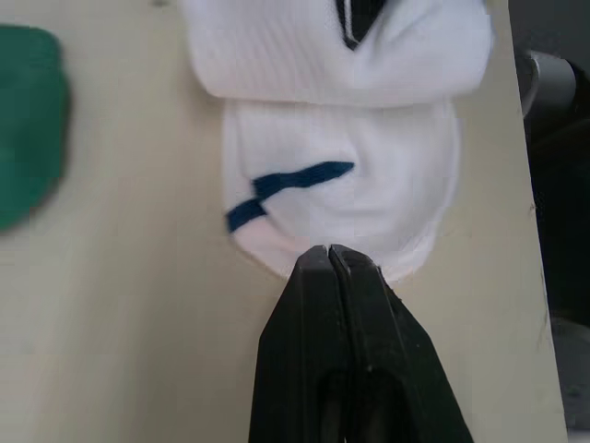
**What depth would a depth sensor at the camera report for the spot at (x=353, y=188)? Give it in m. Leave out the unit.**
0.127

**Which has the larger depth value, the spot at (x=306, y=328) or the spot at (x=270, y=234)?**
spot at (x=270, y=234)

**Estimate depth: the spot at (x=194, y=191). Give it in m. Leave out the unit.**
0.135

